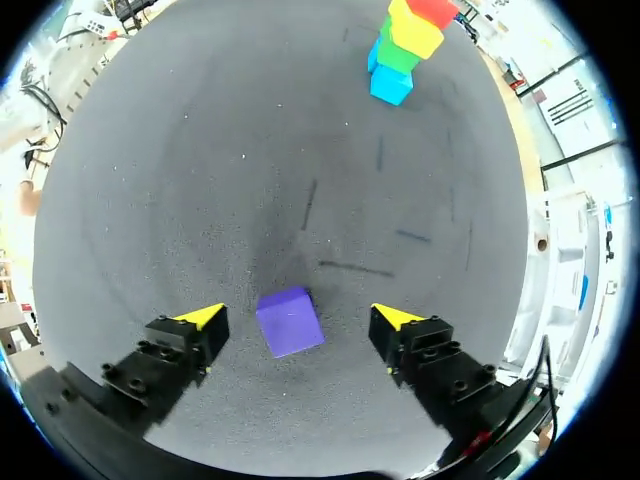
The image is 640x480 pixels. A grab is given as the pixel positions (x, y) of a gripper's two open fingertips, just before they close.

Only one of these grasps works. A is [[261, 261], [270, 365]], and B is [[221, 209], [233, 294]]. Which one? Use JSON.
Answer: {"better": "A", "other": "misses"}

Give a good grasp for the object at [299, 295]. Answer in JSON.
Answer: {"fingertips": [[250, 326], [327, 300]]}

